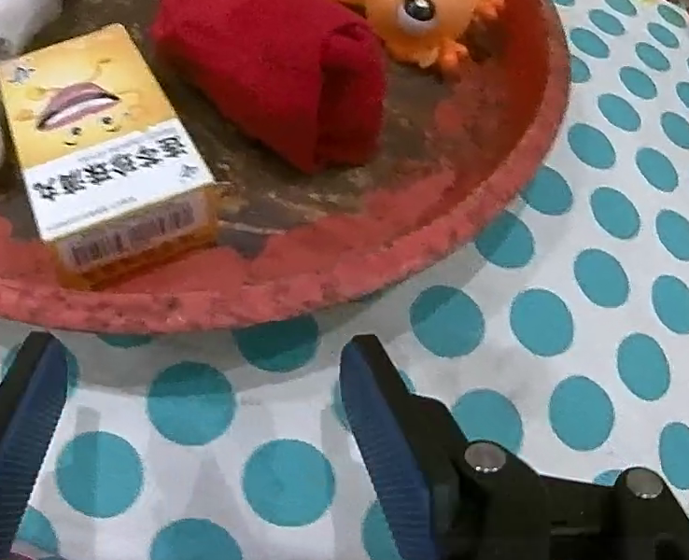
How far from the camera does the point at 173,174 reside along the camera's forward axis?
0.497 ft

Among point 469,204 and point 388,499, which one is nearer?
point 388,499

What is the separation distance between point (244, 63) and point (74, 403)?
0.375ft

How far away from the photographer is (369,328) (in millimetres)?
174

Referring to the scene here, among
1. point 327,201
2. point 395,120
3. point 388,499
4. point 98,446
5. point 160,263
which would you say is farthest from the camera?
point 395,120

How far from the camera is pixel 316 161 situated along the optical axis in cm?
19.0

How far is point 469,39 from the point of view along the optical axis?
0.796 feet

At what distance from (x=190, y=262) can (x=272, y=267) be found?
0.083ft

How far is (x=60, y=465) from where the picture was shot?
0.14 metres

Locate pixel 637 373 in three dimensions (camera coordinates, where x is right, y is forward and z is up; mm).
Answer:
(103, 180, -35)

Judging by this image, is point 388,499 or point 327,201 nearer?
point 388,499

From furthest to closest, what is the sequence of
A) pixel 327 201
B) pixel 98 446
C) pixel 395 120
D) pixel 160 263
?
pixel 395 120, pixel 327 201, pixel 160 263, pixel 98 446

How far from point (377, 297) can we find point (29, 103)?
12.7 cm

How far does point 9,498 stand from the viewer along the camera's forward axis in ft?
0.25

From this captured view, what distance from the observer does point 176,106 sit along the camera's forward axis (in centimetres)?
20.4

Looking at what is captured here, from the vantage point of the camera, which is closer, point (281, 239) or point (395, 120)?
point (281, 239)

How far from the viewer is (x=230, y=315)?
126 mm

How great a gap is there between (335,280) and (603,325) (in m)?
0.11

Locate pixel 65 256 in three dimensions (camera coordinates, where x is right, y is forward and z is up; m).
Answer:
(-0.075, 0.142, 0.005)

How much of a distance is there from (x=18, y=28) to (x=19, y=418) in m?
0.17

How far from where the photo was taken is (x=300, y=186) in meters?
0.19

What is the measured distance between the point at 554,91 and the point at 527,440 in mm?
113

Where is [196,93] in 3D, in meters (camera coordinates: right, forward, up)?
(-0.056, 0.208, 0.072)
